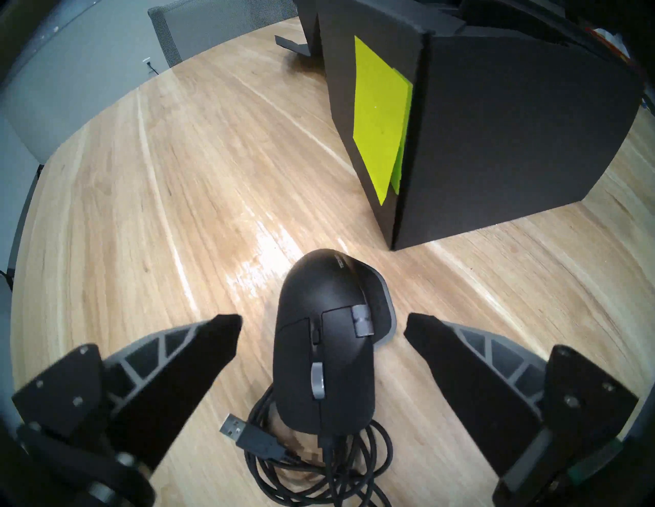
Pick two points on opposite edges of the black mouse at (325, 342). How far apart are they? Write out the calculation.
Physical span: about 5.7 cm
Edges: (275, 334), (373, 350)
Span in the image = sqrt((373 - 275)^2 + (350 - 334)^2) = 99 px
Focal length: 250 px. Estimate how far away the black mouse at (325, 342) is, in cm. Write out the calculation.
Distance from the camera = focal length * physical span / span in the image = 250 * 5.7 / 99 = 14.4 cm
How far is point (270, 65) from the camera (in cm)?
44.5
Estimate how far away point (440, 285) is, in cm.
18.5
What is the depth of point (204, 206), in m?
0.26
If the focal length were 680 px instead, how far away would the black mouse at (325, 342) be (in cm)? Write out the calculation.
Distance from the camera = focal length * physical span / span in the image = 680 * 5.7 / 99 = 39.2 cm
